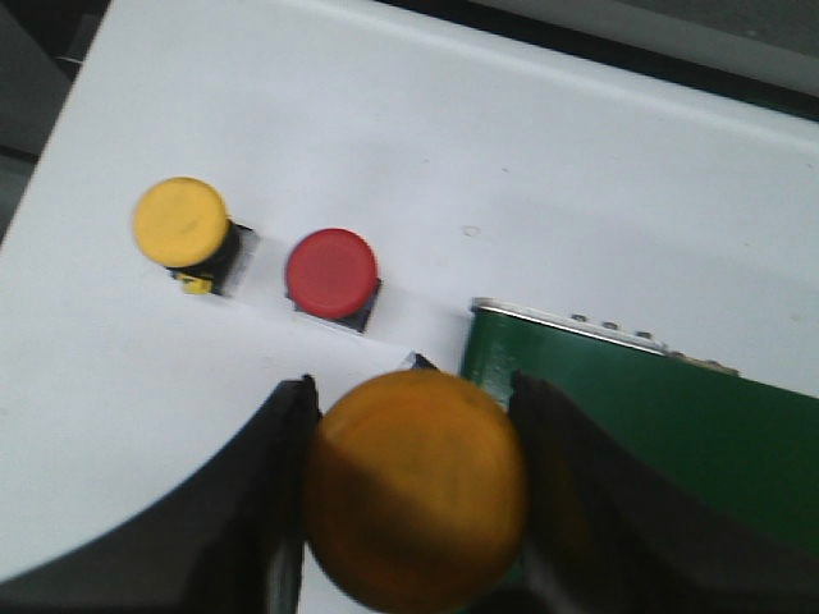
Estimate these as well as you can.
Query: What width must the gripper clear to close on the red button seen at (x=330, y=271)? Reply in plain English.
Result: It's about 3.7 cm across.
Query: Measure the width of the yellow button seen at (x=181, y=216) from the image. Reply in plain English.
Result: roughly 3.8 cm
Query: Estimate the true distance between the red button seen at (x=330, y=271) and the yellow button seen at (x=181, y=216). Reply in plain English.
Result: I'd say 6.5 cm.
